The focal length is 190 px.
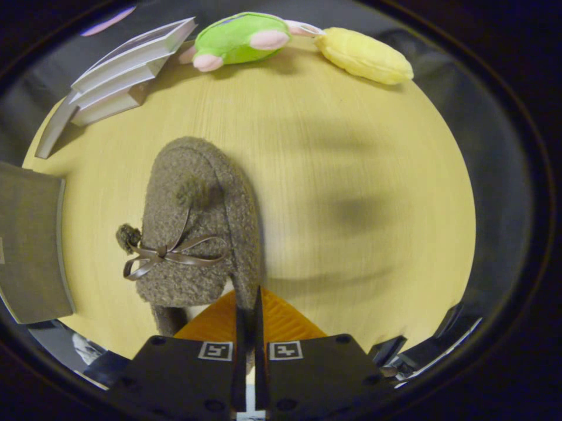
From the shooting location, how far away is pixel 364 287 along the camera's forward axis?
0.19 m

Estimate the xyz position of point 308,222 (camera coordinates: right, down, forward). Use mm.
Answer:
(28, 14, 191)

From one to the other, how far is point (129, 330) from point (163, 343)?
200 millimetres

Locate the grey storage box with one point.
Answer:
(25,240)

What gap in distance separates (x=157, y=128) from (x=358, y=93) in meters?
0.31

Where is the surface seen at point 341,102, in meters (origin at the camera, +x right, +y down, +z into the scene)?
(0.094, -0.181, 0.231)

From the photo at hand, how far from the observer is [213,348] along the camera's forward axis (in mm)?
57

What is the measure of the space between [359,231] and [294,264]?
0.270ft

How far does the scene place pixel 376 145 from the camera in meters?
0.22

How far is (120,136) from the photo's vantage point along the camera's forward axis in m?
0.18

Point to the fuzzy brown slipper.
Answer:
(193,228)

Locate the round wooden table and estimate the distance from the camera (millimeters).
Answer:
(354, 146), 217 millimeters

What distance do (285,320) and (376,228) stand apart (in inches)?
6.40

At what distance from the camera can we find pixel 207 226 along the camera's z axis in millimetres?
113

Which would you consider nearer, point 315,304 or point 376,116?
point 315,304

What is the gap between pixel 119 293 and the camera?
14.8 cm

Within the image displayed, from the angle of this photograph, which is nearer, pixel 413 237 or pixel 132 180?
pixel 132 180

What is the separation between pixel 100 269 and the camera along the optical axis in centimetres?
15.0

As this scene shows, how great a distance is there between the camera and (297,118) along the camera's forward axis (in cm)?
21.2
